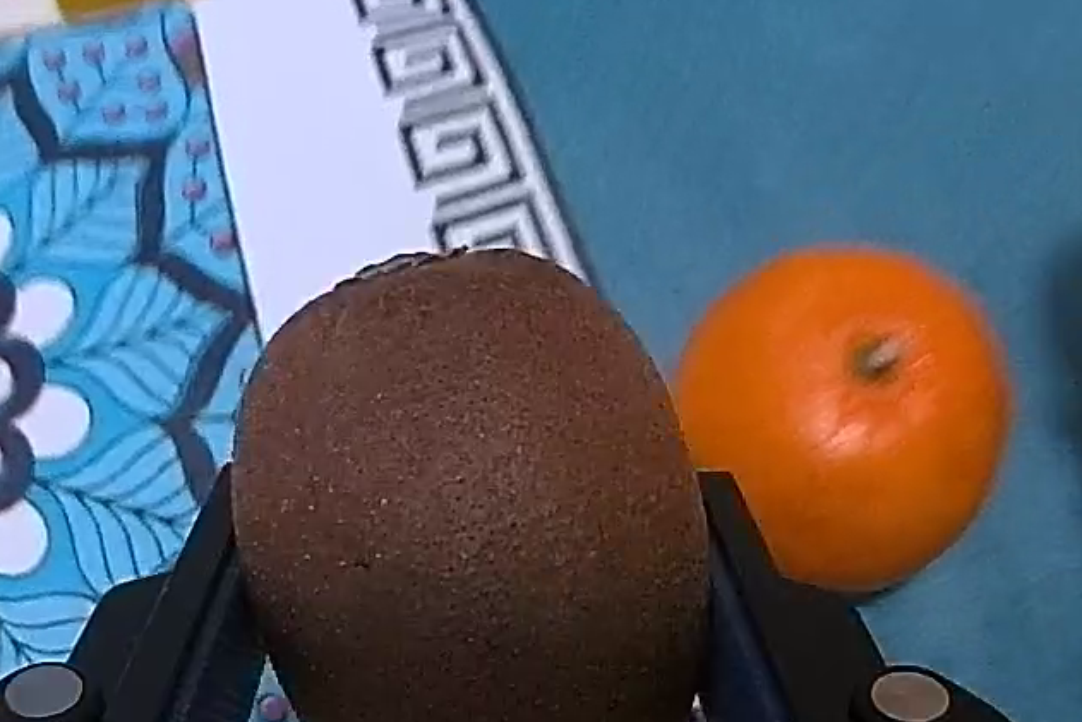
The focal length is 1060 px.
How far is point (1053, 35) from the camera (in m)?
0.238
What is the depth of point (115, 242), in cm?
20.9
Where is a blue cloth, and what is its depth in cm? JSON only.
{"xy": [930, 60], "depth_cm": 23.3}
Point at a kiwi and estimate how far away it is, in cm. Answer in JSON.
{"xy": [463, 487], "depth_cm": 9.0}
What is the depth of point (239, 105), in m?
0.227
